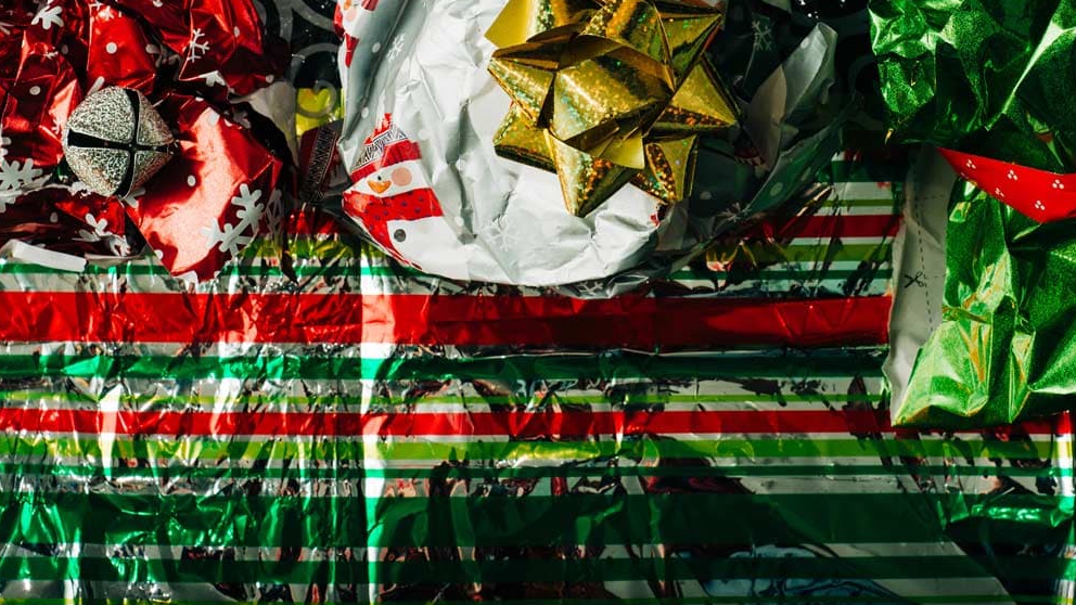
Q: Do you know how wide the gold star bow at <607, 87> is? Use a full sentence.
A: A gripper closing on the gold star bow at <607, 87> needs an opening of about 7.2 cm.
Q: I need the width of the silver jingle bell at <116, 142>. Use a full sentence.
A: To fit around the silver jingle bell at <116, 142>, the fingers should spread 3.4 cm.
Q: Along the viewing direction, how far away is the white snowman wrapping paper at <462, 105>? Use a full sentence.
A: The estimated depth of the white snowman wrapping paper at <462, 105> from the camera is 51.2 cm.
